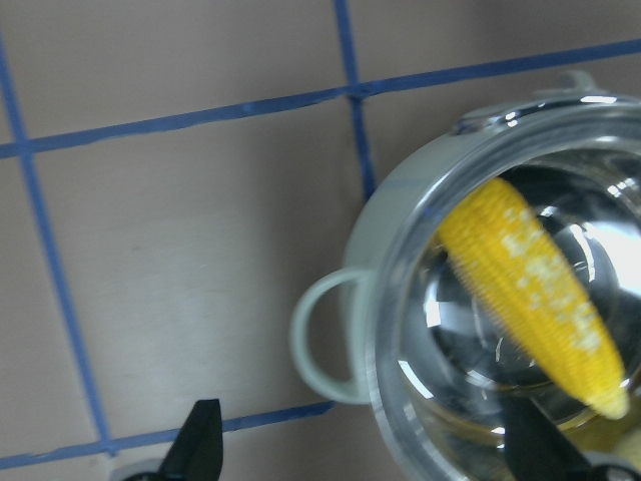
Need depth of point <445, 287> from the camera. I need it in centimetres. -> 32.9 cm
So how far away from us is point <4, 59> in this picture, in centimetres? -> 32.8 cm
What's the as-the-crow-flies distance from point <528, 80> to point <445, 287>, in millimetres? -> 165 mm
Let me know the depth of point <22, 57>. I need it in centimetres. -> 32.9 cm
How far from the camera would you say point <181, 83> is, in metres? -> 0.334 m
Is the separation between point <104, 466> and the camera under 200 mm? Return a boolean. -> False
